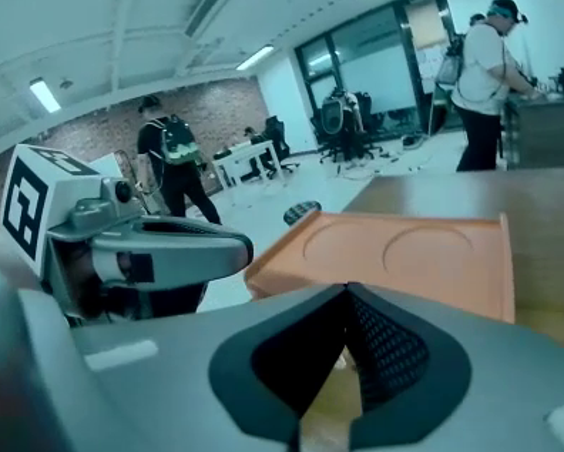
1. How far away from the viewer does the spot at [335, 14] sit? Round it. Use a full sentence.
The estimated depth of the spot at [335, 14] from the camera is 2.8 metres.
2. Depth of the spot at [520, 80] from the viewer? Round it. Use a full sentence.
In this image, the depth of the spot at [520, 80] is roughly 0.6 metres.
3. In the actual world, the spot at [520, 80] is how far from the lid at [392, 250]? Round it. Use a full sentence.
The spot at [520, 80] and the lid at [392, 250] sit about 1.6 metres from each other.
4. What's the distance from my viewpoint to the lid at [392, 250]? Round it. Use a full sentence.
The distance between the lens and the lid at [392, 250] is 0.2 metres.
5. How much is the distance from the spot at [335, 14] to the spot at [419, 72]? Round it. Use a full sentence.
The distance from the spot at [335, 14] to the spot at [419, 72] is 2.0 metres.
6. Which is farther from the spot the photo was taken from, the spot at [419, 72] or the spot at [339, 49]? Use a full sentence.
As for the spot at [419, 72] and the spot at [339, 49], the farther away is the spot at [339, 49].
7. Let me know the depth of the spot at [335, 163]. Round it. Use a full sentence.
The depth of the spot at [335, 163] is 3.6 metres.
